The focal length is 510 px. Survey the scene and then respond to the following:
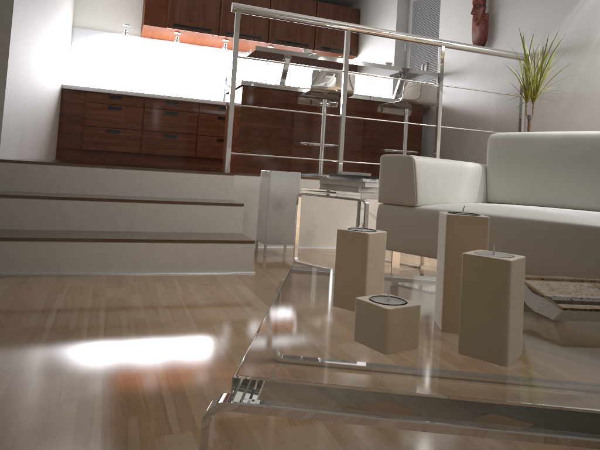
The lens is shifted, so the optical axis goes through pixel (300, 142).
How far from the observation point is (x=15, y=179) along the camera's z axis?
249 cm

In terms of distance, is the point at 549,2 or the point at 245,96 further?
the point at 245,96

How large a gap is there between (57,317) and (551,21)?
3.69 meters

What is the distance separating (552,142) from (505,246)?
79 centimetres

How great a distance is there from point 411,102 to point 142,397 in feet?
12.0

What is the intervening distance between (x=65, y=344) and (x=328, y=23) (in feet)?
8.37

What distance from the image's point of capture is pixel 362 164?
191 inches

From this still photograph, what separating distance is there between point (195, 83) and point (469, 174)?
4.88 metres

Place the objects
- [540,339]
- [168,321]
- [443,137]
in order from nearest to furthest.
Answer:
[540,339], [168,321], [443,137]

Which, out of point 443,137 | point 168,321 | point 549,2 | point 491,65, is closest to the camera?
point 168,321

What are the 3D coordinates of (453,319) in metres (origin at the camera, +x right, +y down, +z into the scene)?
(0.24, 0.27, 0.79)

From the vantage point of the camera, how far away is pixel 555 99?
3.68 m

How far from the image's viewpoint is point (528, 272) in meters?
1.69

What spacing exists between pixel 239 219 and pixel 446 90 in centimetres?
299

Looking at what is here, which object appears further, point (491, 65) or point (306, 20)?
point (491, 65)

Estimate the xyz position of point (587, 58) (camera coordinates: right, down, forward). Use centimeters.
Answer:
(194, -57, 345)

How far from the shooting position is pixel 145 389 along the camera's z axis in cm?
109

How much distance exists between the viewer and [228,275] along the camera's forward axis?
2292mm

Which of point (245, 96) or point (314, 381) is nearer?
point (314, 381)

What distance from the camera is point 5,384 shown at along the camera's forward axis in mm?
1077

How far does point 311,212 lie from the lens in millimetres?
3289

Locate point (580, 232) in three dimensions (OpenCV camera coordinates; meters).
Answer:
(0.87, 0.28, 1.59)

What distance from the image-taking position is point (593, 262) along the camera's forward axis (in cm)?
155
